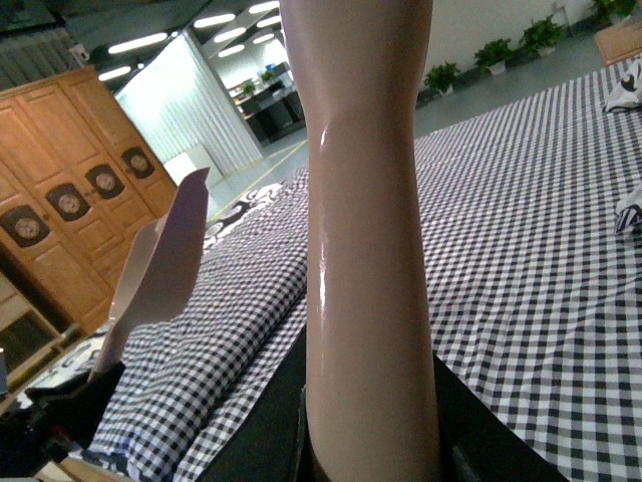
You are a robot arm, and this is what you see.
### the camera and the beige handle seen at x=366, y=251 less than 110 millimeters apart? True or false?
true

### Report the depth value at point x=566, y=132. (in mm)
Somewhere near 1061 millimeters.

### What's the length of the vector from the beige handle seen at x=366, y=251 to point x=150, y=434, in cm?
Just about 74.2 centimeters.

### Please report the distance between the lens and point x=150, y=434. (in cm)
About 67.3 centimeters.

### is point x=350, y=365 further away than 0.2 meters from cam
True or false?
false

